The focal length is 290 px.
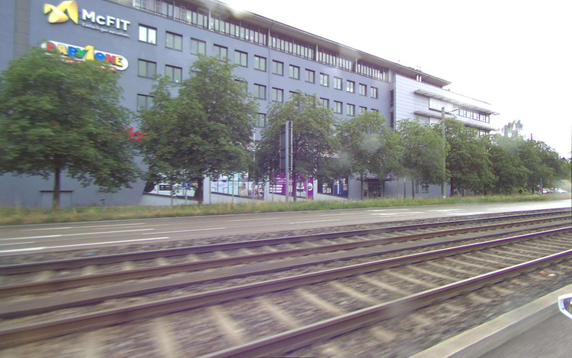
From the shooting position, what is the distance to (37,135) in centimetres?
1522

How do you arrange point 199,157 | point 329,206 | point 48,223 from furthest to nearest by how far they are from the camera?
point 329,206, point 199,157, point 48,223

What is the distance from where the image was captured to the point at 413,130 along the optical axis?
3429 centimetres

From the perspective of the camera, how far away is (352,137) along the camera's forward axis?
2889cm

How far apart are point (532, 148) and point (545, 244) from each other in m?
52.7

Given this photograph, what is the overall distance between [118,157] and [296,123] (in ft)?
43.4

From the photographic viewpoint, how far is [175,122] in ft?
64.1

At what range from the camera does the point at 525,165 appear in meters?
48.2

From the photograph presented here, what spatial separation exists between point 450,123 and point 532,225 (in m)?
32.8

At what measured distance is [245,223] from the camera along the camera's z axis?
12016 mm

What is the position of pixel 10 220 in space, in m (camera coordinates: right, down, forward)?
(-12.92, 1.74, 13.65)

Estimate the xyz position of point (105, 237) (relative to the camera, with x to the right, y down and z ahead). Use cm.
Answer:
(-568, 166, 909)

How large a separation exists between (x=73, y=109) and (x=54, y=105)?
5.09 ft

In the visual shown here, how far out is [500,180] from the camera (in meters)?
42.4

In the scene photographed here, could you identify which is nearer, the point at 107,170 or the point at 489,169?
the point at 107,170

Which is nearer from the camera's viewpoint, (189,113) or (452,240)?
(452,240)

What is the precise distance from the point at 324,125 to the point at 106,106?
15.9 metres

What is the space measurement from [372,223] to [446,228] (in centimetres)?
238

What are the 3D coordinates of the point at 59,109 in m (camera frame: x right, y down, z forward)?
(-12.44, -3.76, 15.95)

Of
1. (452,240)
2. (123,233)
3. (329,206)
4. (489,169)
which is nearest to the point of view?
(452,240)

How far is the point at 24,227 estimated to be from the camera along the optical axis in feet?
41.2

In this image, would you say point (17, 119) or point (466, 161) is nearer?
point (17, 119)

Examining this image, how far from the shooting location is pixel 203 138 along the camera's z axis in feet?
62.7
